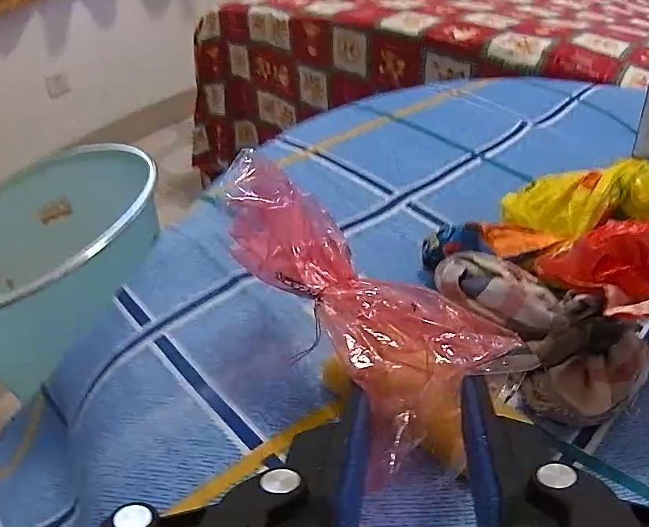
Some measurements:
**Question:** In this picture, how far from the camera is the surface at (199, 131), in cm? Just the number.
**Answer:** 122.9

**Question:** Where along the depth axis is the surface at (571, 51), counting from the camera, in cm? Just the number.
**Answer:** 55.8

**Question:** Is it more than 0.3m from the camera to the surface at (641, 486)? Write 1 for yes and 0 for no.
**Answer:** 0

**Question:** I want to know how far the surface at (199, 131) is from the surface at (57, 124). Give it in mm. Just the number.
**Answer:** 807

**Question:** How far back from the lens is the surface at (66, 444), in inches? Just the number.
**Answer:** 8.6

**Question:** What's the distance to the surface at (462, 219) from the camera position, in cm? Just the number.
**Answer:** 26.6

